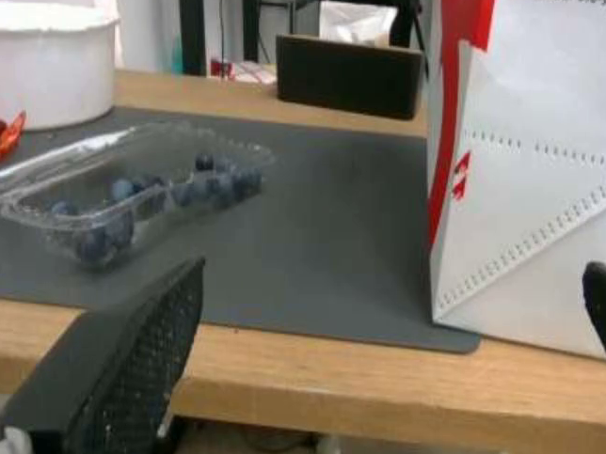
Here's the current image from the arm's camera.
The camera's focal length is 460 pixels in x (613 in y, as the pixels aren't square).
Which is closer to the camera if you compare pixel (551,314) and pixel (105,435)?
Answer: pixel (105,435)
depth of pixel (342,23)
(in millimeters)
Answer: 755 millimetres
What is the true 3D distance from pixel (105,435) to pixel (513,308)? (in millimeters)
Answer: 237 millimetres
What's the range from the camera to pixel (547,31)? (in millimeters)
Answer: 214 millimetres
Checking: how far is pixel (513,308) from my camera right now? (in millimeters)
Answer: 257 millimetres
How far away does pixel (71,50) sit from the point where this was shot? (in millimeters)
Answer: 559 millimetres
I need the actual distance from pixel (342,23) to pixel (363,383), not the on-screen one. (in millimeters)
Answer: 602 millimetres
